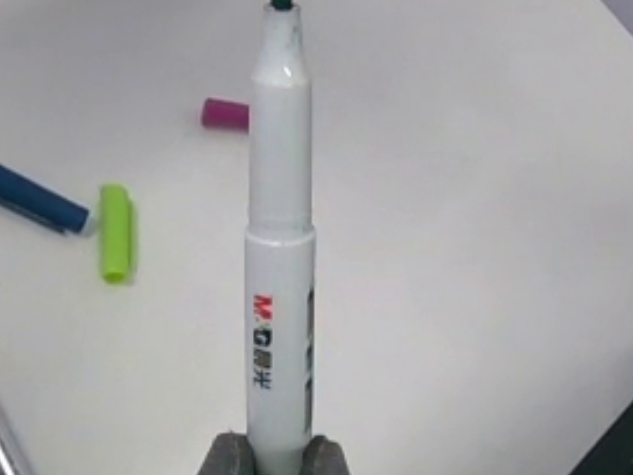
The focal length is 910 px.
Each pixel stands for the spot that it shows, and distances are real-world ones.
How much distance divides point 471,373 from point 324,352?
0.252ft

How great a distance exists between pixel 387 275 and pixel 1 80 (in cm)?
19.2

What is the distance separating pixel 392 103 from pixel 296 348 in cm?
38.2

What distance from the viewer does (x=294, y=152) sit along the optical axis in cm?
11.8

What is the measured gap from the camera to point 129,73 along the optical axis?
1.417ft

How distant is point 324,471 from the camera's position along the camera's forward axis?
124 mm

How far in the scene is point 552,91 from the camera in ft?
1.845

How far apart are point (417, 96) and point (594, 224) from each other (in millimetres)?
124

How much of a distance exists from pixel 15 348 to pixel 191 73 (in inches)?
6.63

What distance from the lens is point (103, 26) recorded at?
440 mm

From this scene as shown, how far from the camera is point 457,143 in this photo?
0.503 meters

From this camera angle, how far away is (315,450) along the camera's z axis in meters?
0.133

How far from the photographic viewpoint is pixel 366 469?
379 millimetres

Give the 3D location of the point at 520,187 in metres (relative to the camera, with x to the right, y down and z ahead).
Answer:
(0.112, -0.027, 0.507)

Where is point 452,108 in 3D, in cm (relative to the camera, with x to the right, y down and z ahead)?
(7.5, -7.0, 51.5)

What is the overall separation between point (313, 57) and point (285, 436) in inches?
14.87

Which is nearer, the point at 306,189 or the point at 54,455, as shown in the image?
the point at 306,189

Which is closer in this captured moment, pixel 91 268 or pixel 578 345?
pixel 91 268

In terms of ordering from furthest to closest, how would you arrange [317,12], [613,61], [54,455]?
[613,61] > [317,12] > [54,455]

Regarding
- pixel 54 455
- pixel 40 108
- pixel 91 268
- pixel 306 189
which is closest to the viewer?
pixel 306 189

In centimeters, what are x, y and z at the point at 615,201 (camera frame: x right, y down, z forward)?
(17.5, -2.0, 53.8)

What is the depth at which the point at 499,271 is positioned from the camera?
18.49 inches

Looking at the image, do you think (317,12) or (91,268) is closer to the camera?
(91,268)
